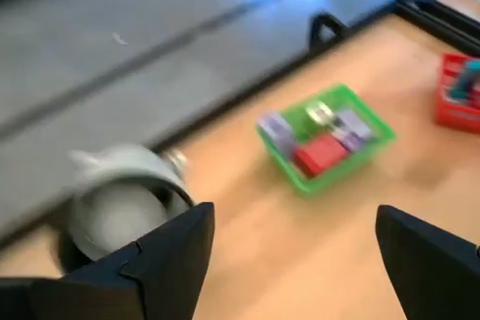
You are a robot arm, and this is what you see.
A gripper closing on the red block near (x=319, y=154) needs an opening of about 4.3 cm.
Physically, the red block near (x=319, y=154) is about 6.1 cm in length.
